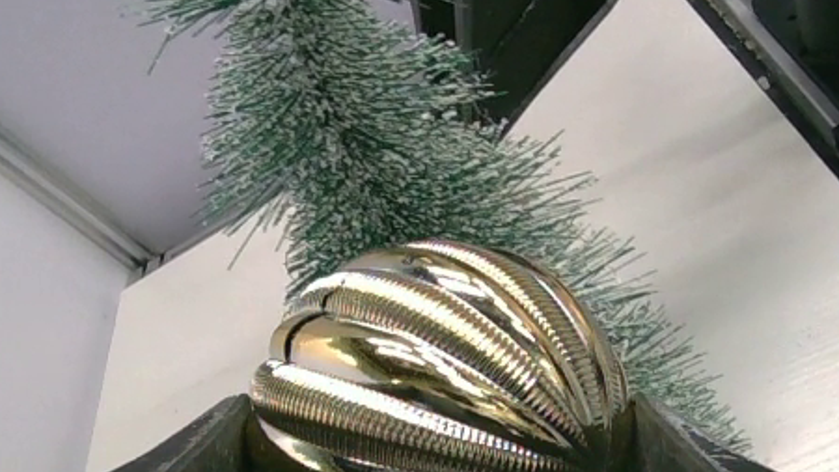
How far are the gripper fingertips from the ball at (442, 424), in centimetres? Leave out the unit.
2.8

